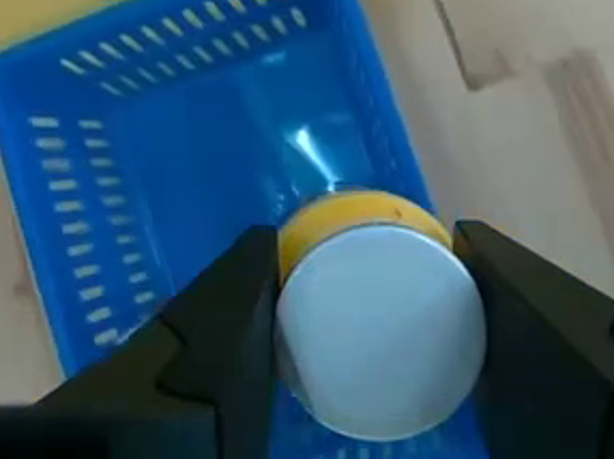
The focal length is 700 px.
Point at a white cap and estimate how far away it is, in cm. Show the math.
Pixel: (383, 309)
Edge pixels: (379, 226), (379, 438)
Size in the image = 438 - 226 = 212 px
True size ~ 2.8 cm
Distance = focal length * true size / size in the image = 700 * 2.8 / 212 = 9.2 cm
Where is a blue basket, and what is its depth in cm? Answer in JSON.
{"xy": [192, 112], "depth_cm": 25.4}
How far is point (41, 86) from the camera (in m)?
0.222
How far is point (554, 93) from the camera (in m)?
0.236
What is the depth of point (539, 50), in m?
0.237
